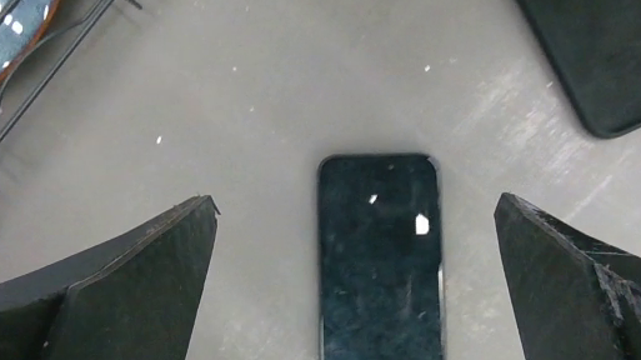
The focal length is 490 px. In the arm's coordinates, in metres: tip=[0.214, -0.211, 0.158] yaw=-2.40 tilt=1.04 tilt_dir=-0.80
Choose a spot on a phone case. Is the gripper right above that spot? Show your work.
Phone case: at (616, 45)
Going straight down, the gripper lands at: (366, 218)
Error right in the picture ≈ 0.149 m
Error up in the picture ≈ 0.101 m
Picture right, in the arm's axes = (cos(yaw), sin(yaw)) = (cos(-2.40), sin(-2.40)) = (-0.737, -0.675)
Picture up, in the arm's axes = (-sin(yaw), cos(yaw)) = (0.675, -0.737)
Move = error right * picture right + error up * picture up = 0.149 * (-0.737, -0.675) + 0.101 * (0.675, -0.737) = (-0.042, -0.175) m
Goal = tip + move = (0.214, -0.211) + (-0.042, -0.175) = (0.172, -0.386) m
Distance to move = sqrt((-0.042)^2 + (-0.175)^2) = 0.180 m
Lined up (within 0.02 m)? 0.180 >= 0.02, so no
